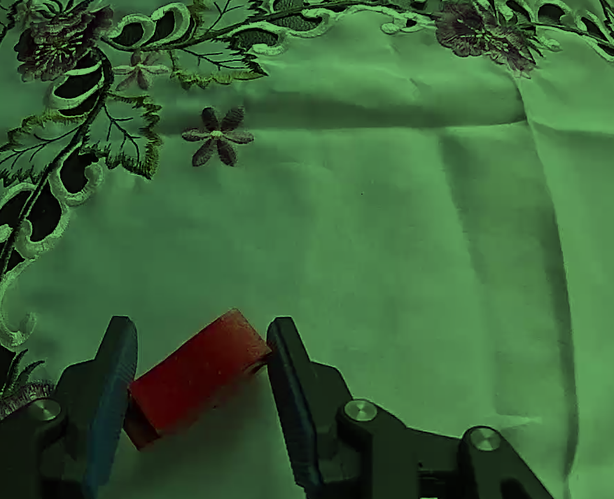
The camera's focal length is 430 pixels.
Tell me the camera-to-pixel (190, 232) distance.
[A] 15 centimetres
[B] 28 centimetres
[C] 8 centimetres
A
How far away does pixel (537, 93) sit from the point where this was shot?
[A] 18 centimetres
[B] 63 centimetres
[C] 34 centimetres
A
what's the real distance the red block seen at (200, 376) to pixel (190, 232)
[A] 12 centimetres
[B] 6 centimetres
B
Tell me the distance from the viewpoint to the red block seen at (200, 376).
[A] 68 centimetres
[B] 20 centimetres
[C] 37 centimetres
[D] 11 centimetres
D
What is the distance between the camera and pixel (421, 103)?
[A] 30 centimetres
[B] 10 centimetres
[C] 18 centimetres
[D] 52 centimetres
C
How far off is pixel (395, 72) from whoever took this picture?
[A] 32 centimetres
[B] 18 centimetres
B
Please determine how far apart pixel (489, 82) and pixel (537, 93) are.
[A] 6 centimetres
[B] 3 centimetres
B
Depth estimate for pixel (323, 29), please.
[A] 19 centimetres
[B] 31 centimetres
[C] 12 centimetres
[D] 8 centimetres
A
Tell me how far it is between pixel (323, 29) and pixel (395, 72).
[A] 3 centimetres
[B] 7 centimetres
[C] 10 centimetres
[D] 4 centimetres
D
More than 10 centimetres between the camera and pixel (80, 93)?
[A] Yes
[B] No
A
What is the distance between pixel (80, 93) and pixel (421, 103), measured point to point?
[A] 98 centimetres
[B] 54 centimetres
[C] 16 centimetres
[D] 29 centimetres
C
